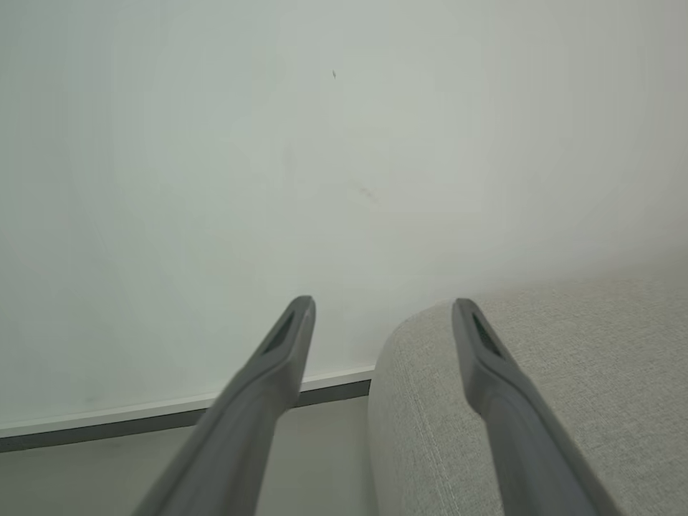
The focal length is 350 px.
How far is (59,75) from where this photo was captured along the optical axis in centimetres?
49.7

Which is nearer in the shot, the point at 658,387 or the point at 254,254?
the point at 658,387

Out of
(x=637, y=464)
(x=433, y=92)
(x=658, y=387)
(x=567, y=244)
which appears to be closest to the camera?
(x=637, y=464)

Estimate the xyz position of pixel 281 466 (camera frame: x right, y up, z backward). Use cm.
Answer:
(-11.2, -36.8, -59.8)

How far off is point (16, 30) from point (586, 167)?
0.839 m

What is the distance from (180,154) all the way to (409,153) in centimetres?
33.4

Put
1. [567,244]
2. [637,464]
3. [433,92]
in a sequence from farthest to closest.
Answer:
[567,244], [433,92], [637,464]

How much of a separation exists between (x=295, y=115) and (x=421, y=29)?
0.691 ft

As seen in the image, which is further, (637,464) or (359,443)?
(359,443)

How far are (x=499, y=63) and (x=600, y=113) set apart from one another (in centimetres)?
19.5

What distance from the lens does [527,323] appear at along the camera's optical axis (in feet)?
0.996

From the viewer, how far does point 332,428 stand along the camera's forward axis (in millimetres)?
660

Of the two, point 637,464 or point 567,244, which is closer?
point 637,464

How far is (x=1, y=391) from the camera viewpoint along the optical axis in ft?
2.185

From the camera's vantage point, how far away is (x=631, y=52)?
0.497 meters

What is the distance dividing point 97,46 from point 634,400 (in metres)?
0.686

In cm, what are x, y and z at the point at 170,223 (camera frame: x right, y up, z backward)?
(-26.6, 5.1, -57.3)

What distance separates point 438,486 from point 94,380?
0.696 m

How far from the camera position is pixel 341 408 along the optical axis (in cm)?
70.4

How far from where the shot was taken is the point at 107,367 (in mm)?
661

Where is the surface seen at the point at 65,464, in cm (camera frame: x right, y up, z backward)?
(-52.5, -38.9, -66.4)

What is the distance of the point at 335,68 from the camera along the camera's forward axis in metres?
0.505

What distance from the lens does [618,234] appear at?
1.999ft
